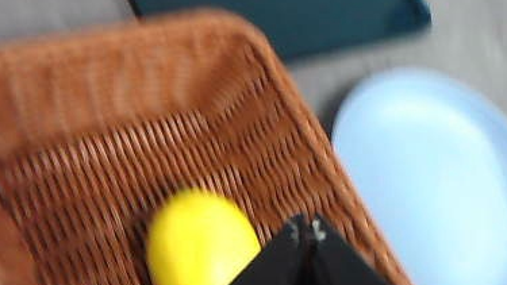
[request] Which lateral direction increases the gripper's distance from the brown wicker basket seen at (137, 143)? Format: JSON
[reply] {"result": "right"}
[request] If the robot moves its gripper to the right, does the gripper move away from the lemon seen at (200, 253)? Format: JSON
[reply] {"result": true}
[request] Can you tell me whether moving the gripper 10 in forward would bring its fingertips beyond the brown wicker basket seen at (137, 143)? Format: JSON
[reply] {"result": true}
[request] Which vertical direction, in this photo, should the gripper move to close the distance between itself and the lemon seen at (200, 253)? Format: JSON
[reply] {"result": "down"}
[request] Picture-wise, does getting the brown wicker basket seen at (137, 143) to the lemon seen at (200, 253) require moving it down or up? Format: JSON
[reply] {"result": "down"}
